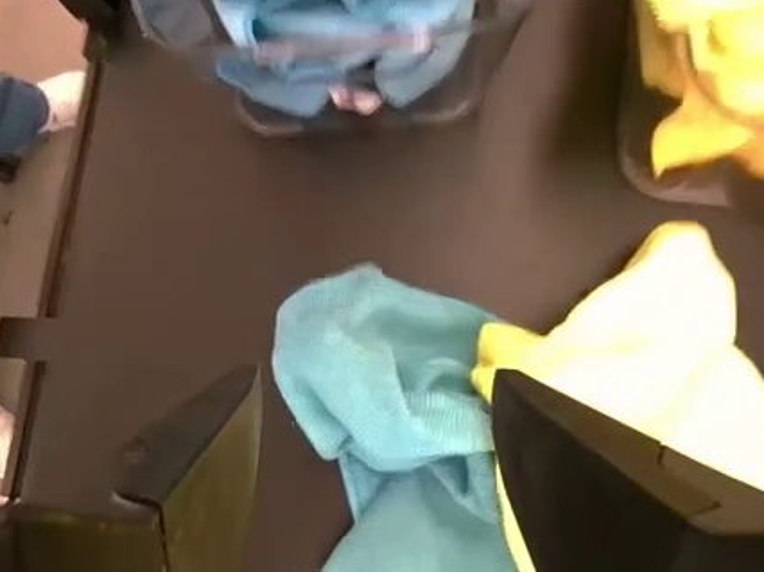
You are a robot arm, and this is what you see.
Q: lateral offset of the yellow towel @ (x=650, y=366) from the end effector's fingertips.
Options: 10.7 cm to the right | 10.7 cm to the left
=> 10.7 cm to the right
How far is the loose teal towel @ (x=377, y=393) from the end effector fingertips?
Options: 44.7 cm | 22.3 cm | 11.1 cm
=> 11.1 cm
How far does the yellow towel @ (x=650, y=366) lie from the point of view of this shot?
Options: 6.7 cm | 9.8 cm | 14.3 cm | 20.9 cm
=> 20.9 cm
